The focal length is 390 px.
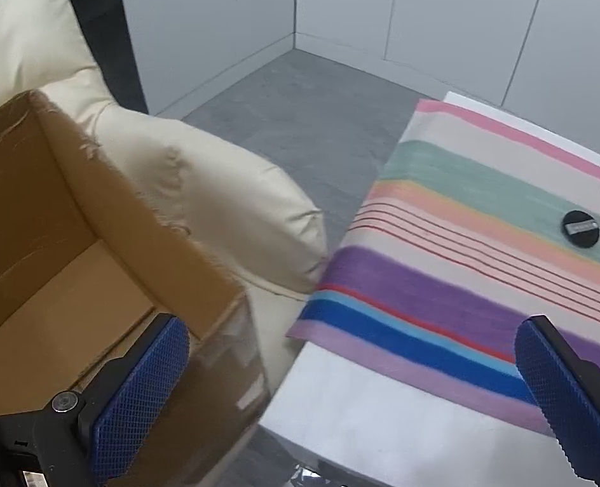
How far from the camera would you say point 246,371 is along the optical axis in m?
0.226

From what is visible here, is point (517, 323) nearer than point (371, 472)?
No

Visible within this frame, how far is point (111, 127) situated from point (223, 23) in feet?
3.085

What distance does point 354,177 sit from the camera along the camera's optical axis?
1075 millimetres

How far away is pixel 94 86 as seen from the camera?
43.0 centimetres

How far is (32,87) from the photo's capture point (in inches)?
15.35

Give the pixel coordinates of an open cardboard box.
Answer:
(3, 222)

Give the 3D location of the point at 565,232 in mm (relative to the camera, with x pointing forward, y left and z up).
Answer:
(382, -311, 7)

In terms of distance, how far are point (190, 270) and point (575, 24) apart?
1212mm

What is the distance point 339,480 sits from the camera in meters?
0.635

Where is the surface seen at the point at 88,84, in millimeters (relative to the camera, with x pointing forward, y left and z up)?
(425, 282, 196)

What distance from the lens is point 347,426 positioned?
28.6cm

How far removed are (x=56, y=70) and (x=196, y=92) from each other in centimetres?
89.3

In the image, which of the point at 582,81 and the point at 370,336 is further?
the point at 582,81

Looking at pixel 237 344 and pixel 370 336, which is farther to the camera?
pixel 370 336

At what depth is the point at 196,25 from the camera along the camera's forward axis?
1.057m

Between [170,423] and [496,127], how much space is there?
1.782ft

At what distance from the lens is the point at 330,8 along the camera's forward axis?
129.0 cm
